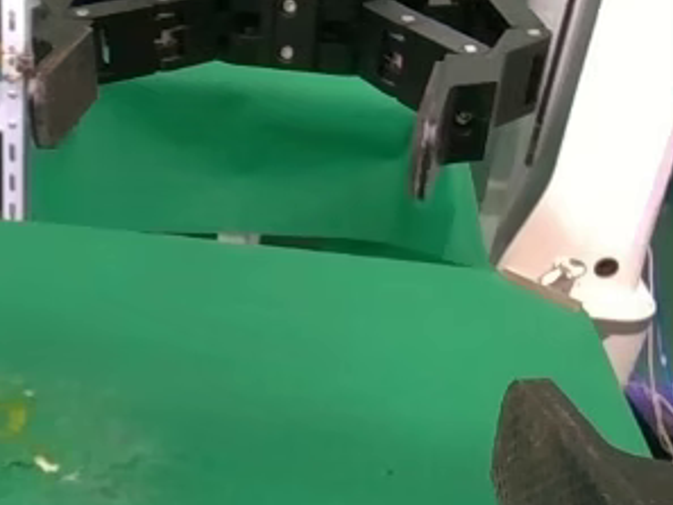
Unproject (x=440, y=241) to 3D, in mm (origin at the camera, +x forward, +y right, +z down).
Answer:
(1410, 133, -13)

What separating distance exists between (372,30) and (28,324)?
1.527 feet

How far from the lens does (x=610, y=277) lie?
2110 millimetres

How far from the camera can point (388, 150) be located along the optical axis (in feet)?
4.690

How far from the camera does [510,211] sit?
6.856 ft

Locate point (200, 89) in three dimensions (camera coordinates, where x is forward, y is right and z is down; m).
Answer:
(1.386, -0.191, -0.226)

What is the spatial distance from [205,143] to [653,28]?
896 millimetres

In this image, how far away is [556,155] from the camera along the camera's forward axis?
6.635ft

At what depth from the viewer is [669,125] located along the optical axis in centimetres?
198.7

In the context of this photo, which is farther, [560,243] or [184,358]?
[560,243]

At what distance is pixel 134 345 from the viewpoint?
72.9cm

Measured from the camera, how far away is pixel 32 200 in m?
1.475

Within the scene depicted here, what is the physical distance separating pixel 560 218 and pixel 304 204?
29.81 inches

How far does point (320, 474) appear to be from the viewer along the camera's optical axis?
64.0cm

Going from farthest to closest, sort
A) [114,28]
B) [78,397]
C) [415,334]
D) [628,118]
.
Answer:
[628,118], [415,334], [78,397], [114,28]

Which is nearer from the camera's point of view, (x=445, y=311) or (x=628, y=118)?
(x=445, y=311)

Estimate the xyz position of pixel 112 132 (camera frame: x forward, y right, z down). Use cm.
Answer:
(141.7, -32.5, -17.6)

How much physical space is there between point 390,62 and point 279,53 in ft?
0.130

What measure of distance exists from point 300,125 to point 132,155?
24.5 cm

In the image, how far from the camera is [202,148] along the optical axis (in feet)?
4.689

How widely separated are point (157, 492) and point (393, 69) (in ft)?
1.127

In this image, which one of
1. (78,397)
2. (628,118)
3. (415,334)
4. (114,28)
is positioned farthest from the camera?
(628,118)
